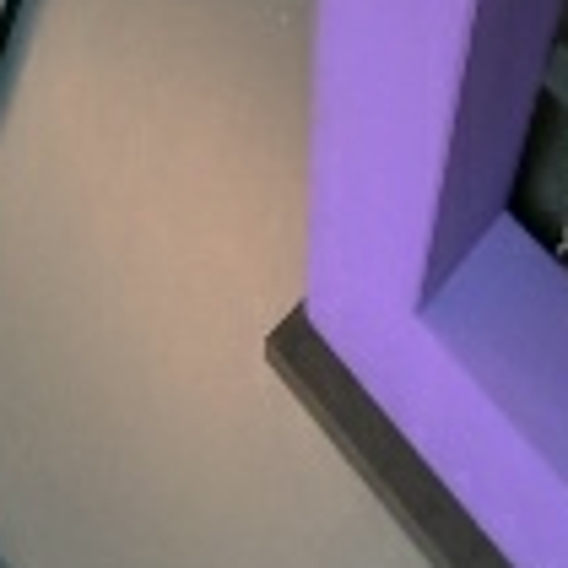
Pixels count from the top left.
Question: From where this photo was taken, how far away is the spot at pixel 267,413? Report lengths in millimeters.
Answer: 253

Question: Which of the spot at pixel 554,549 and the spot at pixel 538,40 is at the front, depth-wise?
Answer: spot at pixel 538,40

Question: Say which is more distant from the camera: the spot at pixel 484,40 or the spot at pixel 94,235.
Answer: spot at pixel 94,235

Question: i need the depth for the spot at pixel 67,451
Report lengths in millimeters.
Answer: 300

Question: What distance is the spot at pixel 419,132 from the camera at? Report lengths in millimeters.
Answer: 138

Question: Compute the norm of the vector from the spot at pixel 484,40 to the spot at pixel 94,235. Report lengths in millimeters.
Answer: 188

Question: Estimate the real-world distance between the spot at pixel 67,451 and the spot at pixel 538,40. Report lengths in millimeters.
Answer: 211

